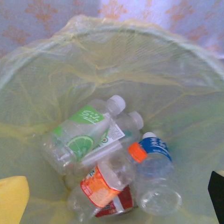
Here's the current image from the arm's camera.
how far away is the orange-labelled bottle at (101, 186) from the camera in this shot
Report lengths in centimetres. 28.0 cm
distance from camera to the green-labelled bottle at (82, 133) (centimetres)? 26.4 cm
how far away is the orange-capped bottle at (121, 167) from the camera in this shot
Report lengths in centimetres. 29.0 cm
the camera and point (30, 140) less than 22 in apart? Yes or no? Yes
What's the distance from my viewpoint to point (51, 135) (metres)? 0.256 m
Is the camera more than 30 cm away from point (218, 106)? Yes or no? No
